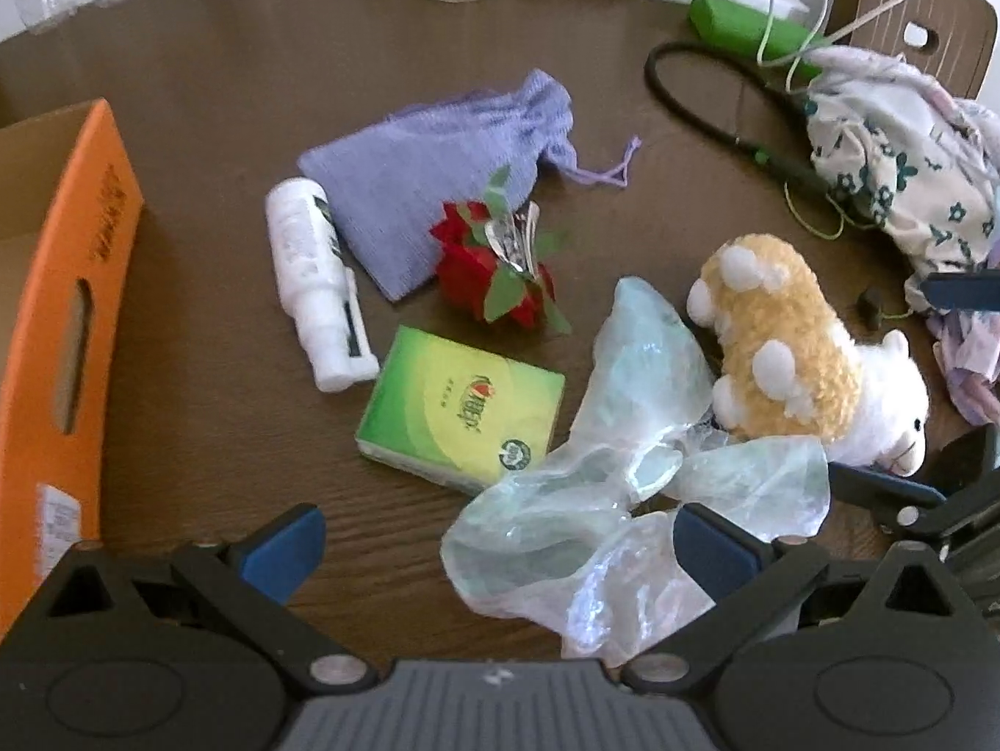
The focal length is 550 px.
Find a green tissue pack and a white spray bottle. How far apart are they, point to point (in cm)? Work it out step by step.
Green tissue pack: pixel (458, 415), depth ≈ 19.5 cm
White spray bottle: pixel (315, 286), depth ≈ 20.3 cm
Gap in the image plane ≈ 7.5 cm
Depth gap = 20.3 − 19.5 = 0.8 cm
Total distance = √(gap in the image plane² + depth gap²) = √(7.5² + 0.8²) = 7.5 cm
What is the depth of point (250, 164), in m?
0.259
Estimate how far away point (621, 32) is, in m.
0.375
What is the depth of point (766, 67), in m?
0.384
